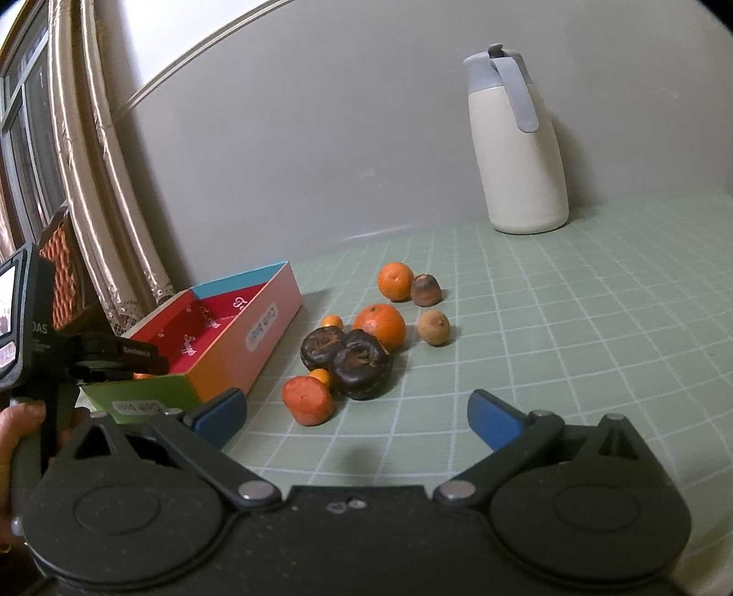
What's the actual width across the red-orange fruit in cm?
3.0 centimetres.

How far is the cream thermos jug near (520,146) away from the green checked tablecloth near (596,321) in cm?
27.2 centimetres.

Need depth of the cream thermos jug from the camera. Give it in cm.
37.5 centimetres.

